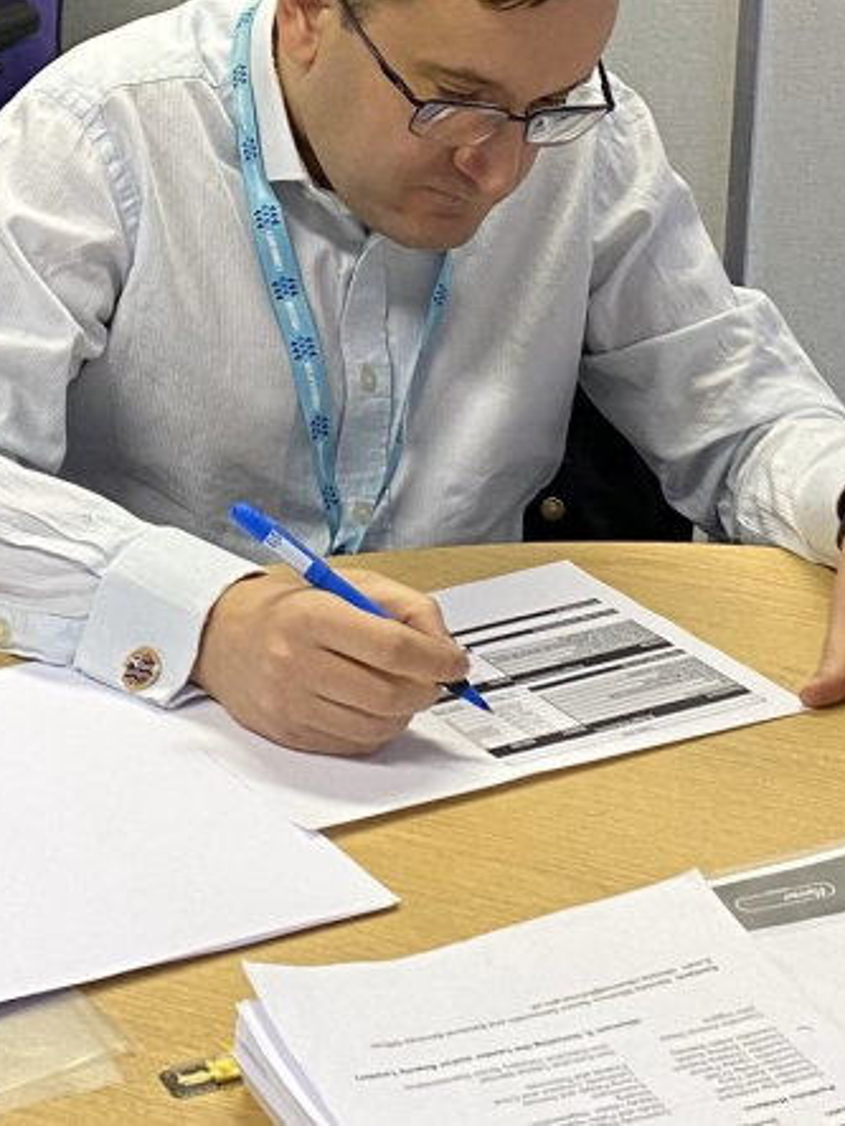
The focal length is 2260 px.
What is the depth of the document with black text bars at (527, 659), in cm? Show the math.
Opposite edges: (177, 718), (799, 703)
Real size ≈ 33.9 cm
Size in the image = √((799 - 177)² + (718 - 703)²) = 622 px
Depth = focal length · real size / size in the image = 2260 · 33.9 / 622 = 123.2 cm
